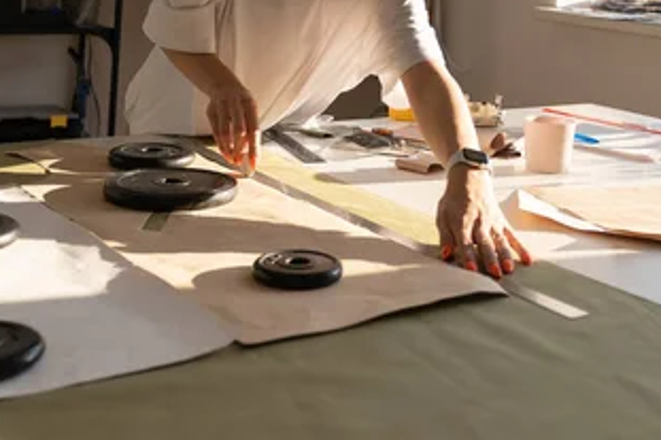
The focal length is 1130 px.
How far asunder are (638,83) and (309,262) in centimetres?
237

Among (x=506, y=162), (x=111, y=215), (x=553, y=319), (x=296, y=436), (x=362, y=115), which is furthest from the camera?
(x=362, y=115)

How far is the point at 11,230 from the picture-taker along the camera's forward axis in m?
1.20

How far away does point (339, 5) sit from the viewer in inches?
71.6

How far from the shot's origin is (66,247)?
1.20 metres

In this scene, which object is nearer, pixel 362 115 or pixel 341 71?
pixel 341 71

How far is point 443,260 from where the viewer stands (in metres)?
1.25

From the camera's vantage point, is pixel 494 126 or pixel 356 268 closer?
pixel 356 268

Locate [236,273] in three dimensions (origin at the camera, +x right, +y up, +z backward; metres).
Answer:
(-0.09, -0.05, -1.14)

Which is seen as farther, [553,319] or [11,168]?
[11,168]

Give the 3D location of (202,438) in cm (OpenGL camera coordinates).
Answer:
(-9, -15, -79)

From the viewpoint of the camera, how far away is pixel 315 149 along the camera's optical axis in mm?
1832

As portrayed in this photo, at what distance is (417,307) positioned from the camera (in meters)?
1.07

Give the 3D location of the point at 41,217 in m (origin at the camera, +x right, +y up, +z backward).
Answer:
(-0.34, 0.00, -1.31)

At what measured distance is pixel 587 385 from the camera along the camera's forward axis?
0.91 meters

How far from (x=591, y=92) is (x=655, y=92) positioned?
0.23 metres

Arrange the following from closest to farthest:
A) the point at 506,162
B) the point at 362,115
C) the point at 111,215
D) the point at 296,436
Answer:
the point at 296,436
the point at 111,215
the point at 506,162
the point at 362,115

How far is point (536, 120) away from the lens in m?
1.75

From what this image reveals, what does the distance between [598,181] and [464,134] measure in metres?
0.25

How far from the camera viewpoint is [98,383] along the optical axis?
34.3 inches

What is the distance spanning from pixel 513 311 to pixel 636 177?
2.34 ft

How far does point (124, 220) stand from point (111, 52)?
2239 mm

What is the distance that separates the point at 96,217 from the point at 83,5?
1991mm
